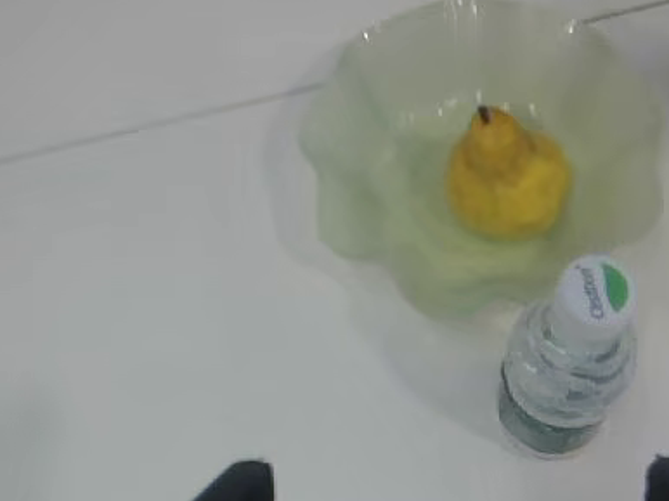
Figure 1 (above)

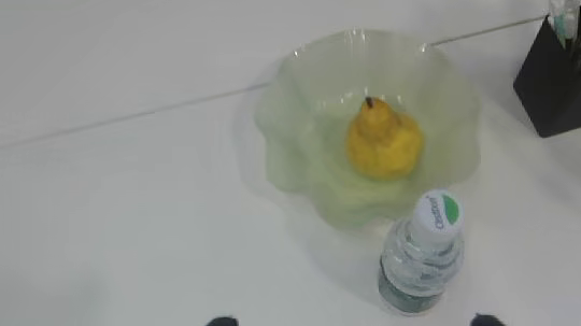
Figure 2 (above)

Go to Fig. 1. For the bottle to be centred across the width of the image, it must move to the left.
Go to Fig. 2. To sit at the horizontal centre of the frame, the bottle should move left.
